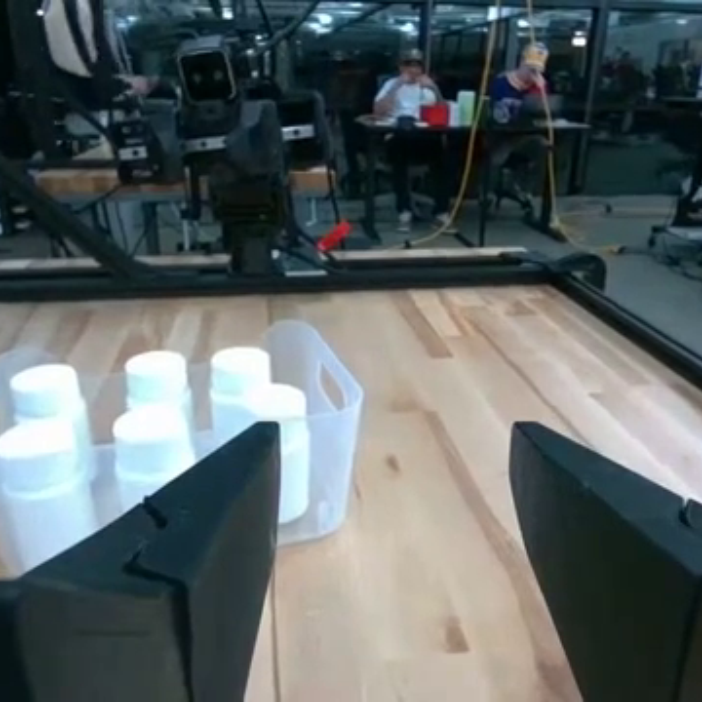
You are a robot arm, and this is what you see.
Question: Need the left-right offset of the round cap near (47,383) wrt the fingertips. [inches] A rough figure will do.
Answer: 6 in to the left.

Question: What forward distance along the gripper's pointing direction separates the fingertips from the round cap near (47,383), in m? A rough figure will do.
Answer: About 0.17 m.

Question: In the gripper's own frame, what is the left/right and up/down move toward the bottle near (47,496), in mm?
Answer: 145 mm to the left, then 104 mm down.

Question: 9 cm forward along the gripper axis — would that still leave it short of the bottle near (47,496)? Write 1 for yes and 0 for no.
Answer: 1

